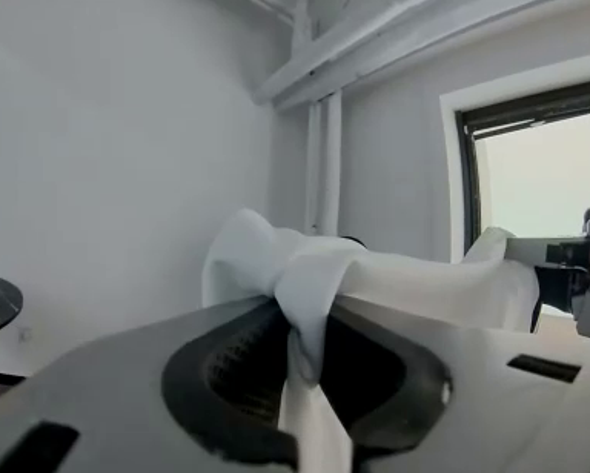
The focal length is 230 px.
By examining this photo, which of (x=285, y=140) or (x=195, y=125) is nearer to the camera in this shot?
(x=195, y=125)

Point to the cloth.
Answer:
(311,294)

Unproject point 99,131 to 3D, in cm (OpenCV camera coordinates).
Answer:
(-114.3, -54.1, 100.5)

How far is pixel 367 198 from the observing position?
4.755 ft

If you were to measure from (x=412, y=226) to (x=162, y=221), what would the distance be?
1.463 metres

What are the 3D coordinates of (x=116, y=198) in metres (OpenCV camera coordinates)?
(-1.028, -0.168, 1.133)

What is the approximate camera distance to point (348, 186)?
1.574m

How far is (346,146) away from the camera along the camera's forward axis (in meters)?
1.572

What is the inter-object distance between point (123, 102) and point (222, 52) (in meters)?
0.834

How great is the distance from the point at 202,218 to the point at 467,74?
1800 mm

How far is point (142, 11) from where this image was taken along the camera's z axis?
941 millimetres

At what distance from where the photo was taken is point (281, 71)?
123.7 centimetres

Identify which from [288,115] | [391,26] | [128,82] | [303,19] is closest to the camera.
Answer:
[391,26]

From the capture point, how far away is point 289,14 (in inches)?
51.38

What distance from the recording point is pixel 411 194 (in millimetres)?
1213

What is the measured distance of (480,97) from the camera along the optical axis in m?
0.944

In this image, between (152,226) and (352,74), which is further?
(152,226)

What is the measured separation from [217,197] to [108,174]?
693 mm
